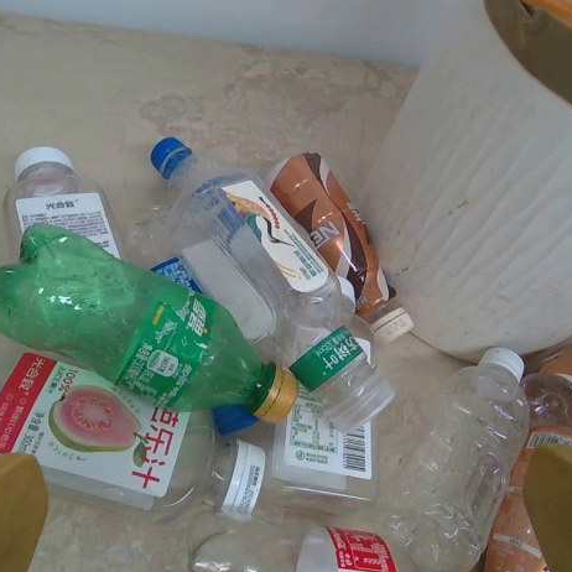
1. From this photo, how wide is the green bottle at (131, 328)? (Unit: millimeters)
57 millimeters
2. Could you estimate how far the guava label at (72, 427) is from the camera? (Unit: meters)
0.235 meters
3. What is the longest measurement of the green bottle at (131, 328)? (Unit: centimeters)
14.3 centimeters
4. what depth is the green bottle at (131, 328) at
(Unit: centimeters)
22.5 centimeters
